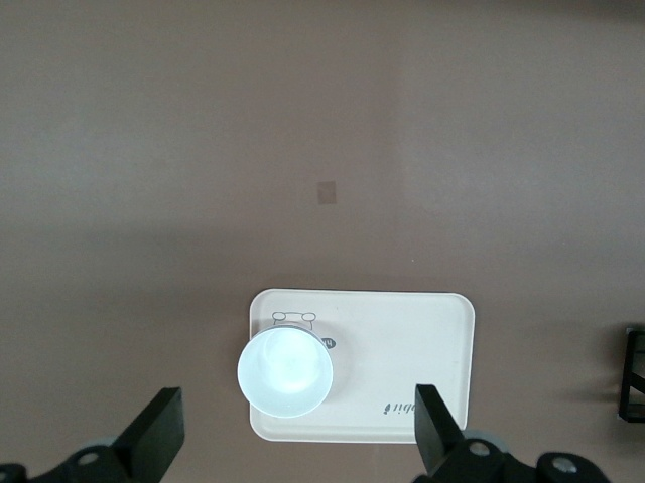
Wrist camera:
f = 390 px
The tray at x=403, y=352 lies at roughly 21 in from the camera.
The depth at the point at x=357, y=352 is 21 in.
The distance between the lens and the point at x=545, y=16 is 19 in.
The image puts the bowl at x=284, y=371 at a depth of 21 in.
